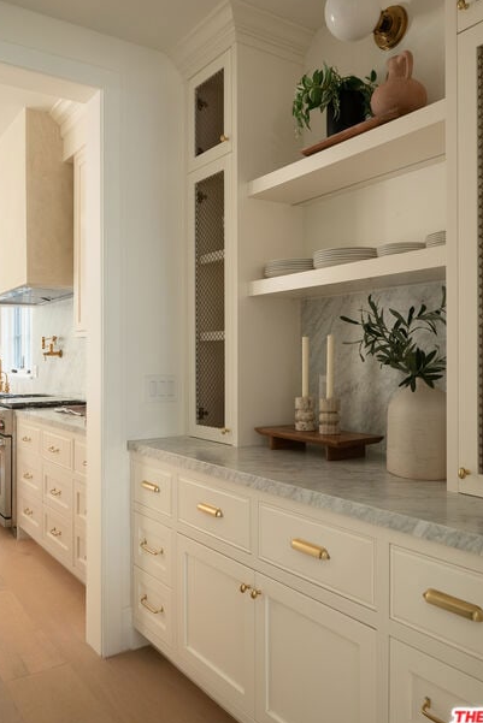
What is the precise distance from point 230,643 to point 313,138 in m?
1.93

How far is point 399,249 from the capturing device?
6.15 feet

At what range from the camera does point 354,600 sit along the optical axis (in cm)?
148

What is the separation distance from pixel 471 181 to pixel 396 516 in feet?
2.83

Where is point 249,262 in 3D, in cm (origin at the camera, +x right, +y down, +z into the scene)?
(3, -40, 244)

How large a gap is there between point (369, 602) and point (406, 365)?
2.26 feet

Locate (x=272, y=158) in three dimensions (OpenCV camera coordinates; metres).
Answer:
(0.13, -0.84, 2.49)

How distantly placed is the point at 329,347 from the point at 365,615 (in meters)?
0.95

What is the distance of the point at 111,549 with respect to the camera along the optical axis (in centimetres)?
254

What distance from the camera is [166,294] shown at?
2660mm

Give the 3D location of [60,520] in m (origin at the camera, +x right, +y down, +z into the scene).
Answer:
(-0.98, 0.86, 3.35)

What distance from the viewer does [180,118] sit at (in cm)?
269

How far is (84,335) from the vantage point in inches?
151

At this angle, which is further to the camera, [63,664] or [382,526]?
[63,664]

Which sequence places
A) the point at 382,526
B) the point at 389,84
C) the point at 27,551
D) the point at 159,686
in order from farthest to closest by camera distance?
the point at 27,551 → the point at 159,686 → the point at 389,84 → the point at 382,526

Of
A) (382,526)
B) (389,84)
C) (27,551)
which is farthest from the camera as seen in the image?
(27,551)

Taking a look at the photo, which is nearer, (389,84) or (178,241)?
(389,84)

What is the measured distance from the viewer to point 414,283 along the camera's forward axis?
207 centimetres

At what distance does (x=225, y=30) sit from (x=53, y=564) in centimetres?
296

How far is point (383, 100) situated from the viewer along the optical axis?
73.8 inches

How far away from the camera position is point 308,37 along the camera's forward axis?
2492 millimetres

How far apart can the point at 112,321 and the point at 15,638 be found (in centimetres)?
144

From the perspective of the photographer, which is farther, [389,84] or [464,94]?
[389,84]
